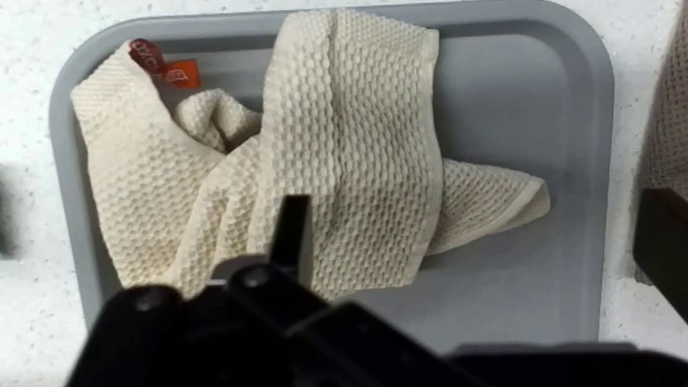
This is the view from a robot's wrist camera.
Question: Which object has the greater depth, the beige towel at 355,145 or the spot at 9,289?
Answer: The spot at 9,289

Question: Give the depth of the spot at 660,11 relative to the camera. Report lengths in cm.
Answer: Roughly 34.0cm

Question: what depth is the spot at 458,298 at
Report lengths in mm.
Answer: Roughly 385mm

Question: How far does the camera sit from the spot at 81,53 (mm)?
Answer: Roughly 300mm

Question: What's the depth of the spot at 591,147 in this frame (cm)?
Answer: Roughly 34.6cm

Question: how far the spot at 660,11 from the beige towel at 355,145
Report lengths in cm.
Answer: Roughly 20.4cm

